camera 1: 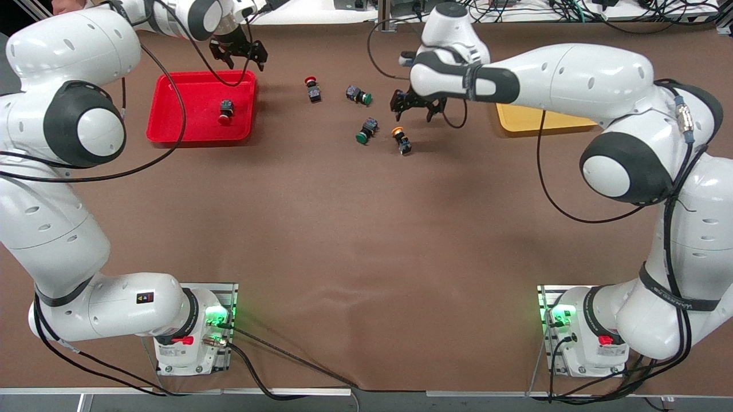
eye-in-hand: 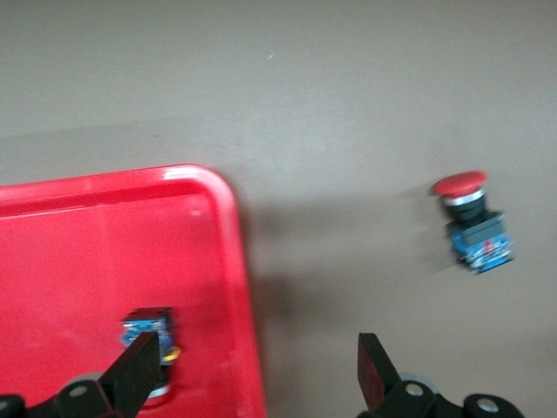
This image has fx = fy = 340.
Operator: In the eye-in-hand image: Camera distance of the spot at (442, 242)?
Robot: 29.4 cm
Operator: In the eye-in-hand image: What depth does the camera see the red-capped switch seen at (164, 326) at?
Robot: 27.2 cm
